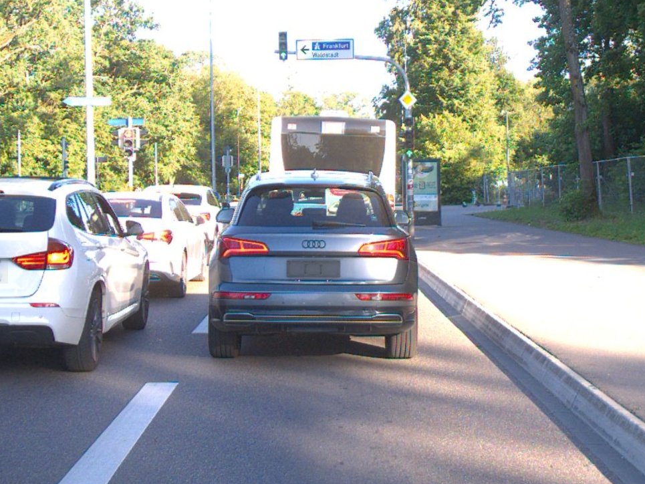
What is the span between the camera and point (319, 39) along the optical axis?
105 ft

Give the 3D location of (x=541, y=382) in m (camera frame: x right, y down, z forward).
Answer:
(1.72, 1.05, 8.52)

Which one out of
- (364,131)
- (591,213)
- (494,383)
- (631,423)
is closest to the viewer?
(631,423)

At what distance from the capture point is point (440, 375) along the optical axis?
8.93m

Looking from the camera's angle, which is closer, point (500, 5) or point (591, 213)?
point (591, 213)

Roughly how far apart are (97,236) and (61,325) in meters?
1.22

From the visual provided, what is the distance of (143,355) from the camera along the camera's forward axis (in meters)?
9.85

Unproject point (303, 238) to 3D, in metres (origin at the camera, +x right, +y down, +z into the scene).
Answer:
(-0.15, -0.03, 8.88)

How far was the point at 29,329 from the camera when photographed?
8.22 m

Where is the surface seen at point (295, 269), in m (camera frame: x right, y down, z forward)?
(-0.23, 0.21, 8.87)

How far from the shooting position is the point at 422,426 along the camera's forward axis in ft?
22.9

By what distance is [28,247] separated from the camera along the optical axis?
27.4 feet

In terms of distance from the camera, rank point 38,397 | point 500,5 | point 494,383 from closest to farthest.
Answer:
1. point 38,397
2. point 494,383
3. point 500,5

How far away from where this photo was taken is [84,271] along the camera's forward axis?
28.3 feet

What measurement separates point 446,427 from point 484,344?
3585 millimetres

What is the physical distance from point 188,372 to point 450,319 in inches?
180

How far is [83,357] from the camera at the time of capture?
8858mm

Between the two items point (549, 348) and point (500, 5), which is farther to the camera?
point (500, 5)

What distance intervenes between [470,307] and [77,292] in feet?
19.6

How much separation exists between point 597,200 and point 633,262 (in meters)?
23.7

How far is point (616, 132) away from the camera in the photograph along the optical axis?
47.2m

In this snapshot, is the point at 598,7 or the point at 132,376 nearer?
the point at 132,376

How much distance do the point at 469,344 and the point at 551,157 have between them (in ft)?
138
